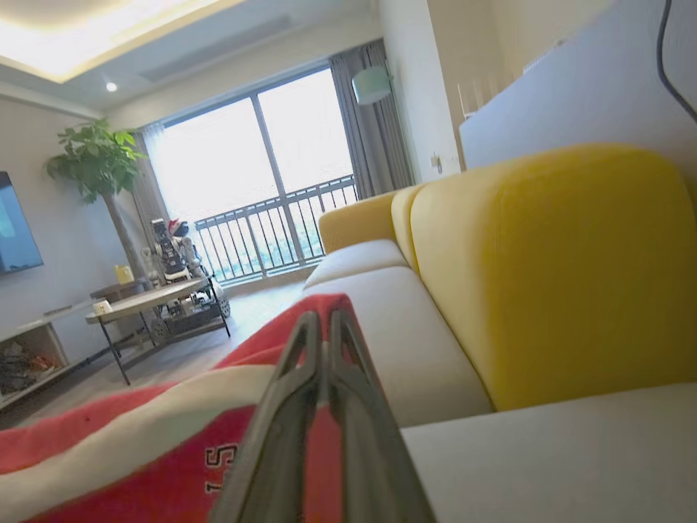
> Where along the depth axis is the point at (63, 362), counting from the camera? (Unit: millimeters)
2188mm
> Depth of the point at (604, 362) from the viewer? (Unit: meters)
0.554m
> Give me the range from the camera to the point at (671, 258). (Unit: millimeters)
523mm
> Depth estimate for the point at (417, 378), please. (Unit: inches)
26.3in
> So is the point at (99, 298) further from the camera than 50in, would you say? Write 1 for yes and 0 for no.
1
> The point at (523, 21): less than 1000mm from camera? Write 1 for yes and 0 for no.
0
